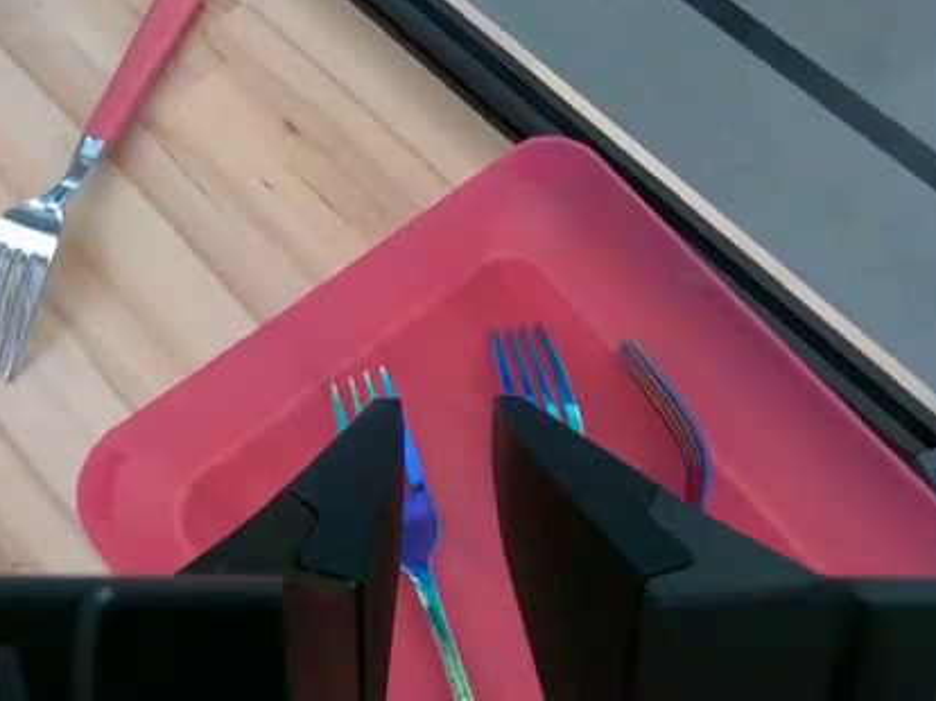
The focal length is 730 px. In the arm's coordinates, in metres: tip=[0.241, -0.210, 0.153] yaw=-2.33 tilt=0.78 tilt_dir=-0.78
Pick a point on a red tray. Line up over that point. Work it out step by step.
Red tray: at (234, 442)
Where the gripper would land: (408, 537)
Gap right in the image ≈ -0.061 m
Gap up in the image ≈ 0.033 m
Image right, in the arm's axes = (cos(yaw), sin(yaw)) = (cos(-2.33), sin(-2.33)) = (-0.688, -0.725)
Image up, in the arm's axes = (-sin(yaw), cos(yaw)) = (0.725, -0.688)
Move = gap right × image right + gap up × image up = -0.061 × (-0.688, -0.725) + 0.033 × (0.725, -0.688) = (0.066, 0.022) m
New position = tip + move = (0.241, -0.210) + (0.066, 0.022) = (0.307, -0.188) m
Distance to move = √(0.066² + 0.022²) = 0.070 m
Lined up before the move (within 0.02 m)? 0.070 ≥ 0.02, so no
